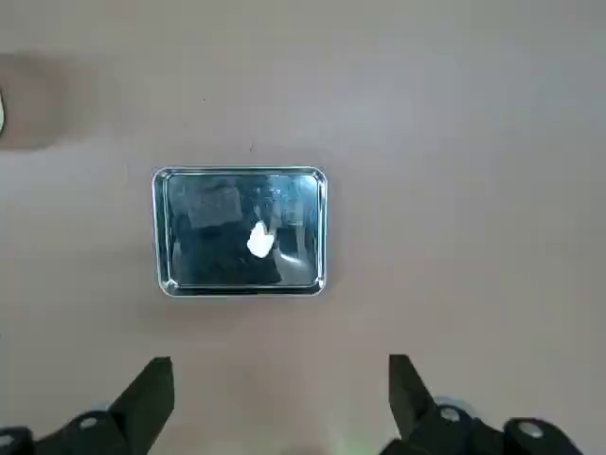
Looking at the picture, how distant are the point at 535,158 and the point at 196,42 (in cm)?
55.2

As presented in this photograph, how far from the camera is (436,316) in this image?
616mm

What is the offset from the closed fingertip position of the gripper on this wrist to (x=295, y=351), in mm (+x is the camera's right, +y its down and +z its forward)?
(-6, 153, 467)

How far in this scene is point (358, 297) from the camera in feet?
1.997

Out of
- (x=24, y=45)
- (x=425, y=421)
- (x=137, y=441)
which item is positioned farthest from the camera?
(x=24, y=45)

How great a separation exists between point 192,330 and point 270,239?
20.5 centimetres

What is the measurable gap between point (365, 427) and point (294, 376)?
163mm

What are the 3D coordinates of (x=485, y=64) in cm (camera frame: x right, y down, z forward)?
(27.4, -24.9, 55.1)

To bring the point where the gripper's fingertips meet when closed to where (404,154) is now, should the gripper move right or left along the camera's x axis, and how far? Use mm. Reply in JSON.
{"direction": "right", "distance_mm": 165}

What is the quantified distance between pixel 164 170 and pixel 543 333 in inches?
26.97

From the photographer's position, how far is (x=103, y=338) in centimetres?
61.2

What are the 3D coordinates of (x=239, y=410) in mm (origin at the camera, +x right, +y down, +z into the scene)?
(-114, 319, 639)

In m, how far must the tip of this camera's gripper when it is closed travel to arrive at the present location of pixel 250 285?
0.449

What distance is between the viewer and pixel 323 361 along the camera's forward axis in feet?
2.056

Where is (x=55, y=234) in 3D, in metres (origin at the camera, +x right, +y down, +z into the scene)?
(-0.398, 0.009, 0.582)

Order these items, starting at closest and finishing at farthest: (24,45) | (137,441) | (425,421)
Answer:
1. (425,421)
2. (137,441)
3. (24,45)

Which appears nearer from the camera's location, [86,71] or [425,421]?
[425,421]

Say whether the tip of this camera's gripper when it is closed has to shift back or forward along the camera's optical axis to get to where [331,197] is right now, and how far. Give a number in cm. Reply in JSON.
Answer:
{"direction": "forward", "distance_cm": 42.5}

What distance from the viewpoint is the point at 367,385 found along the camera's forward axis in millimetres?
636

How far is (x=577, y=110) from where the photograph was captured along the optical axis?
564mm

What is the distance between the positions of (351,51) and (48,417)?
0.789 m

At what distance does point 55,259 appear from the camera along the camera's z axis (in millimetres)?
588

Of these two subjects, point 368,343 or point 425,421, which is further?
point 368,343

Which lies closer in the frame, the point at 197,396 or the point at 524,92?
the point at 524,92

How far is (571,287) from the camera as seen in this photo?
24.10 inches

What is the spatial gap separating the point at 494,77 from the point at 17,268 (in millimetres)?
811

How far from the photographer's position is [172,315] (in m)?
0.607
